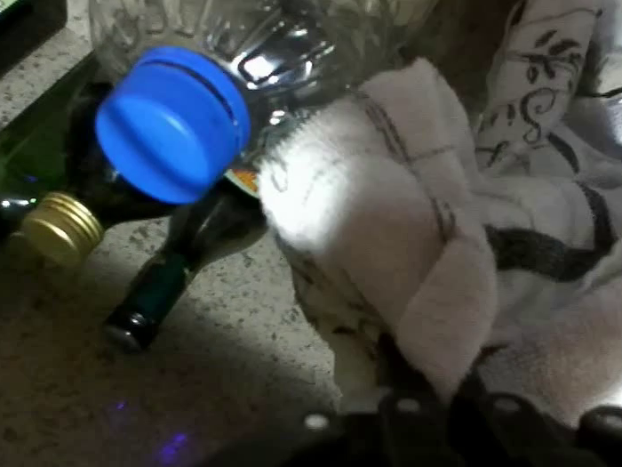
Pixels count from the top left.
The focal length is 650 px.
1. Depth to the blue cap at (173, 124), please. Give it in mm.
Around 184 millimetres.
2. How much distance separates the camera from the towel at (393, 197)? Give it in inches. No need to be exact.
The towel at (393, 197) sits about 6 inches away.
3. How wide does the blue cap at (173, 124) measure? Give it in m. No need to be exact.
Roughly 0.04 metres.
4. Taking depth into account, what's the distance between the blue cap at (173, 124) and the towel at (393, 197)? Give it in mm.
That's roughly 71 millimetres.
